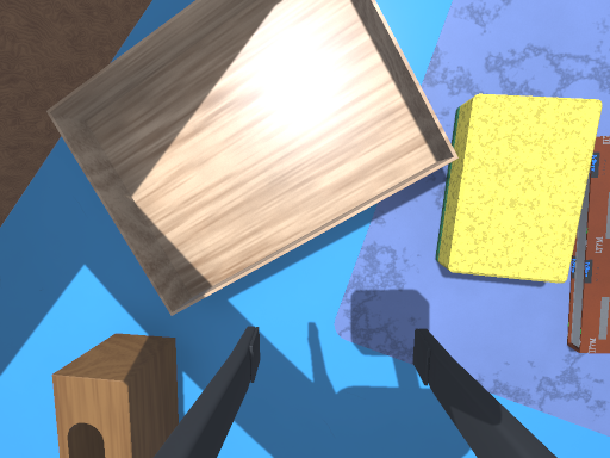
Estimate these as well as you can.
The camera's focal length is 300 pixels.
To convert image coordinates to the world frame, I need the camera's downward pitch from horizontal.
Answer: 80°.
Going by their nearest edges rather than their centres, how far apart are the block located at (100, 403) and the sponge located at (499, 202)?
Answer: 218 mm.
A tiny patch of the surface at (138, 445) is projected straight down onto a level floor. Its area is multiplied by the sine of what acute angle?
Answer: 0°.
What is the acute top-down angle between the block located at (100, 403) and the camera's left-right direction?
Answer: 89°.
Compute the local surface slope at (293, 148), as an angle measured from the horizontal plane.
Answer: 0°.
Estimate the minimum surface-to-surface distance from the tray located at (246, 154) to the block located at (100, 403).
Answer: 38 mm.
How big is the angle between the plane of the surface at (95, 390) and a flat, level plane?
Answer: 0°.
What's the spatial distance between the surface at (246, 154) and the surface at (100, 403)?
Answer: 196 mm.
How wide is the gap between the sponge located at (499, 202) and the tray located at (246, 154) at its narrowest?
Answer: 5 mm.
